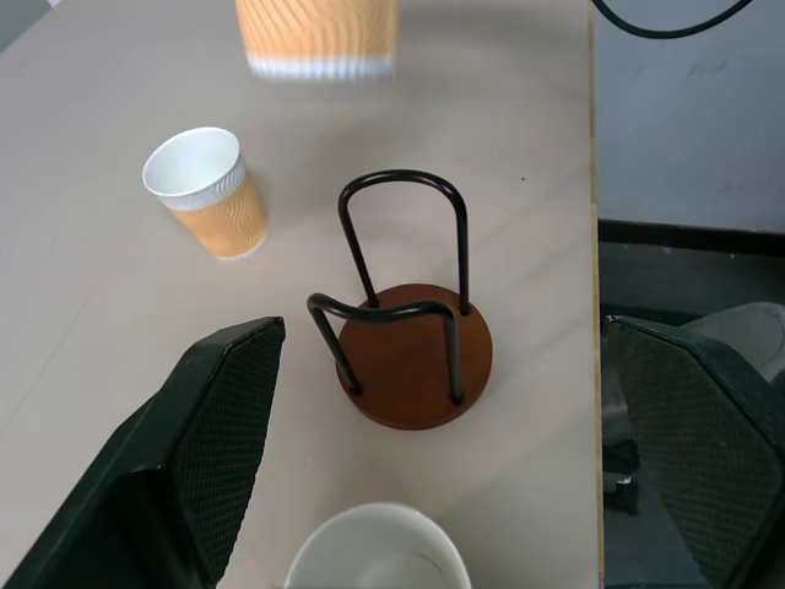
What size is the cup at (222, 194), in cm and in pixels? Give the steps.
Real size ≈ 10.0 cm
Edges: (168, 140), (264, 236)
Apparent size = √((264 − 168)² + (236 − 140)²) = 136 px
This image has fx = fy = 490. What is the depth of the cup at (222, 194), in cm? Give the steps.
Distance from the camera = focal length × real size ÷ apparent size = 490 × 10.0 ÷ 136 = 36.0 cm
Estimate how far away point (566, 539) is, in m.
0.260
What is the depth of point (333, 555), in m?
0.212
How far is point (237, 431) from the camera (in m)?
0.077
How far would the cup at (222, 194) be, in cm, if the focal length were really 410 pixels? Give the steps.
Distance from the camera = focal length × real size ÷ apparent size = 410 × 10.0 ÷ 136 = 30.1 cm
